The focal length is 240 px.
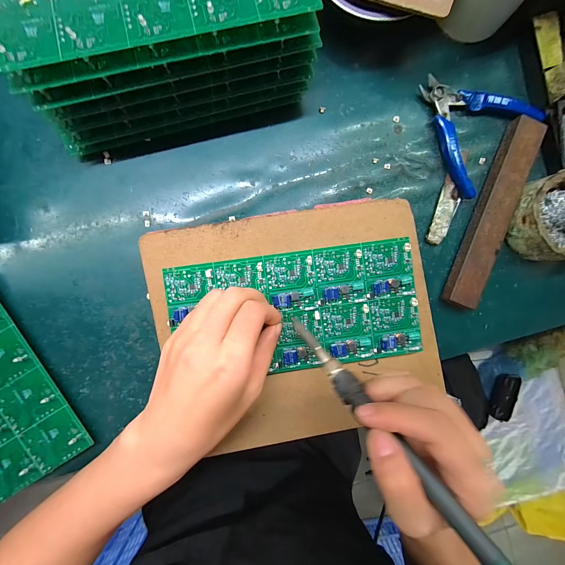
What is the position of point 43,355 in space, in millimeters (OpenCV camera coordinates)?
(-234, 72, 239)

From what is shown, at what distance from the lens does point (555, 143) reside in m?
0.249

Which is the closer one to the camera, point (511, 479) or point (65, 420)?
point (65, 420)

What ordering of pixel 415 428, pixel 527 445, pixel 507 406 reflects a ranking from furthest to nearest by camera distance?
pixel 527 445 → pixel 507 406 → pixel 415 428

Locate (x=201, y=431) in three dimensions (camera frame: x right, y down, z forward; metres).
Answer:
(-0.050, 0.092, 0.149)

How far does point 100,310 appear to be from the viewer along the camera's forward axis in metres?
0.244

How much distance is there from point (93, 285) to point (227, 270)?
0.471 feet

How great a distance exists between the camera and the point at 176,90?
0.202 metres

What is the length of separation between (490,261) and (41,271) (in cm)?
44.5

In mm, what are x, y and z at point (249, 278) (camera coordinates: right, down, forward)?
(-30, -3, 221)

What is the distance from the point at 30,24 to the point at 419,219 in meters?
0.346

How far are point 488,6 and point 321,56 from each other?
0.528 feet

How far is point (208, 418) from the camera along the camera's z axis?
0.488ft

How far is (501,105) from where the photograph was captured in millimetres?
248

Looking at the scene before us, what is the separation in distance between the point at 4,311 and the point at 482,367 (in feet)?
3.032

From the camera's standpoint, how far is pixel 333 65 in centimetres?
24.8

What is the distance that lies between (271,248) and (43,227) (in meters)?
0.226

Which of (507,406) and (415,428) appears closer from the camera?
(415,428)

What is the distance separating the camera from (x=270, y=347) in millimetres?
196

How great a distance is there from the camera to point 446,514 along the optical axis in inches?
5.29

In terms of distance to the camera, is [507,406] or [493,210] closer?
[493,210]

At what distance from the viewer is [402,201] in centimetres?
23.5

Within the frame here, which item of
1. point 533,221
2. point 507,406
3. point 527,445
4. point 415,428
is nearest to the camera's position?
point 415,428
